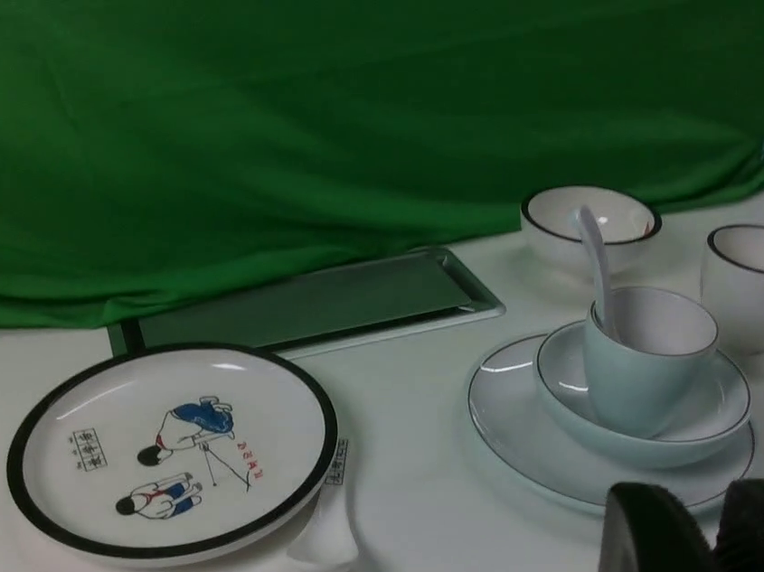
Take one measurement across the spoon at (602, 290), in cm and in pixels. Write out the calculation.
Real span ~ 8.5 cm
Edges: (583, 206), (614, 339)
Span in pixels = sqrt((614 - 583)**2 + (339 - 206)**2) = 137 px
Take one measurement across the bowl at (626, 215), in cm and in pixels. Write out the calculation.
Real span ~ 10.9 cm
Edges: (523, 232), (658, 232)
Span in pixels = 658 - 523 = 135 px
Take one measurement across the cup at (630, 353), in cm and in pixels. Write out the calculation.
Real span ~ 6.7 cm
Edges: (585, 331), (692, 384)
Span in pixels = sqrt((692 - 585)**2 + (384 - 331)**2) = 119 px
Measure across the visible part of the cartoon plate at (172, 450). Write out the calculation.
Real span ~ 18.6 cm
Edges: (7, 479), (337, 432)
Span in pixels = sqrt((337 - 7)**2 + (479 - 432)**2) = 333 px
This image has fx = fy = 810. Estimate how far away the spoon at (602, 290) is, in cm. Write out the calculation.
Distance from the camera = focal length * real span / span in pixels = 810 * 8.5 / 137 = 50.3 cm
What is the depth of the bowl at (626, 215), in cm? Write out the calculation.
Distance from the camera = focal length * real span / span in pixels = 810 * 10.9 / 135 = 65.4 cm
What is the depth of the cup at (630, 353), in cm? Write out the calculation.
Distance from the camera = focal length * real span / span in pixels = 810 * 6.7 / 119 = 45.6 cm
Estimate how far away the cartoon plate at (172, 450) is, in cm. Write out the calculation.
Distance from the camera = focal length * real span / span in pixels = 810 * 18.6 / 333 = 45.2 cm
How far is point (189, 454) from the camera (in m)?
0.499
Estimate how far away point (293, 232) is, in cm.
68.3
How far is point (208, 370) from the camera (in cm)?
55.8
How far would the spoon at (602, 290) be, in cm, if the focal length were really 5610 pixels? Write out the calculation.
Distance from the camera = focal length * real span / span in pixels = 5610 * 8.5 / 137 = 348.1 cm
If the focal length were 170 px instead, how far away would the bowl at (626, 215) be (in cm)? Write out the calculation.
Distance from the camera = focal length * real span / span in pixels = 170 * 10.9 / 135 = 13.7 cm
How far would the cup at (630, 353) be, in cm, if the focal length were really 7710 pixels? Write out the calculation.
Distance from the camera = focal length * real span / span in pixels = 7710 * 6.7 / 119 = 434.1 cm
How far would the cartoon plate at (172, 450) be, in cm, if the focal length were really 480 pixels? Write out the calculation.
Distance from the camera = focal length * real span / span in pixels = 480 * 18.6 / 333 = 26.8 cm
